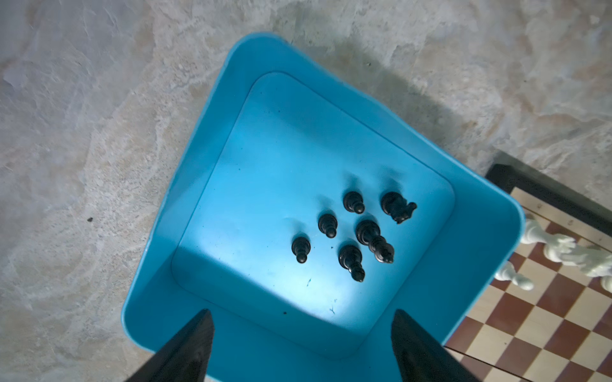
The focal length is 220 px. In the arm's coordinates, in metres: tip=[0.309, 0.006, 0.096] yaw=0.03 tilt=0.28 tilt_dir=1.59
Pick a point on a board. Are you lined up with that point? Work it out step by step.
Board: at (530, 314)
Spot straight below the gripper: (299, 245)
Offset right in the image ~ 0.195 m
Offset up in the image ~ -0.059 m
Image right, in the arm's axes = (cos(yaw), sin(yaw)) = (cos(0.03), sin(0.03)) = (1.000, 0.030)
Image up, in the arm's axes = (-sin(yaw), cos(yaw)) = (-0.030, 1.000)
Move = offset right * image right + offset up * image up = 0.195 * (1.000, 0.030) + (-0.059) * (-0.030, 1.000) = (0.197, -0.053) m
Goal = tip + move = (0.309, 0.006) + (0.197, -0.053) = (0.506, -0.047) m
Length of the move = sqrt(0.197**2 + (-0.053)**2) = 0.204 m
Lined up (within 0.02 m)? 0.204 >= 0.02, so no
